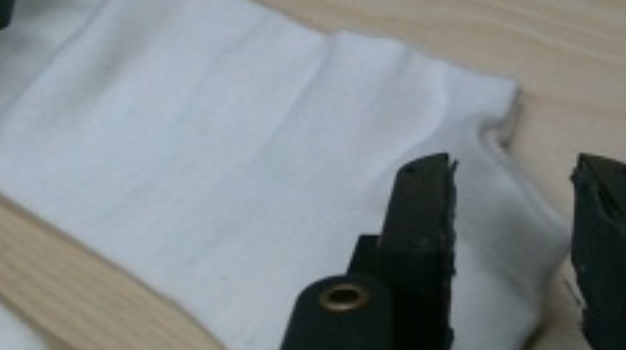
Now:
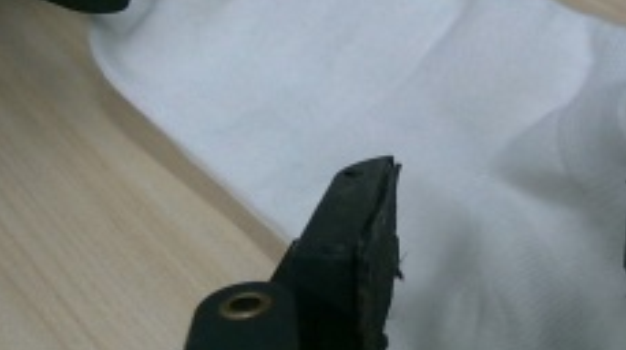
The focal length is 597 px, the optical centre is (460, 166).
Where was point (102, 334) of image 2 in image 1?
out of view
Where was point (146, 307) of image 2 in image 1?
out of view
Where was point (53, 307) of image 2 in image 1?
out of view
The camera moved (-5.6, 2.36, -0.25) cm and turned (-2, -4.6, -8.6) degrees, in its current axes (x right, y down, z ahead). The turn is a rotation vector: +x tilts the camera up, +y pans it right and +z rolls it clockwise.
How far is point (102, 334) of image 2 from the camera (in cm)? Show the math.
In image 1: out of view, so can't triangulate
Depth by eye ≈ 12.7 cm
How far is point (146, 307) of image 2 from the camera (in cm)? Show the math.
In image 1: out of view, so can't triangulate
Depth by eye ≈ 12.9 cm
